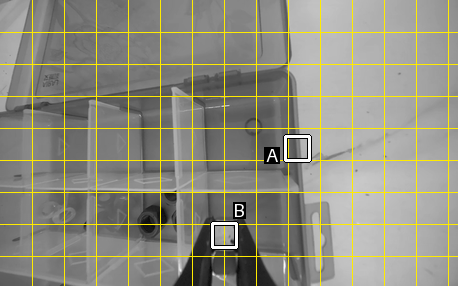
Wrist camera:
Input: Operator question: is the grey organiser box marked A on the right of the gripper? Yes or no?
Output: Yes
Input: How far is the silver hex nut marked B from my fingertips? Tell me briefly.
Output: Estimated at 12 mm.
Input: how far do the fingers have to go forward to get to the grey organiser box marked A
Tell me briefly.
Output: The grey organiser box marked A: 19 mm.
